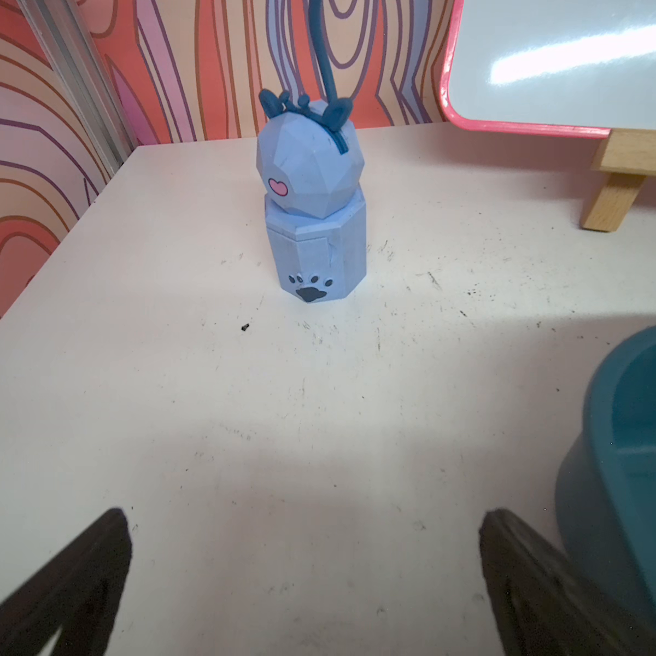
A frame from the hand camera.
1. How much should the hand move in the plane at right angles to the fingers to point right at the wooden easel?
right: 18.0 centimeters, up: 7.5 centimeters
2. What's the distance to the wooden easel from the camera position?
19.7 centimeters
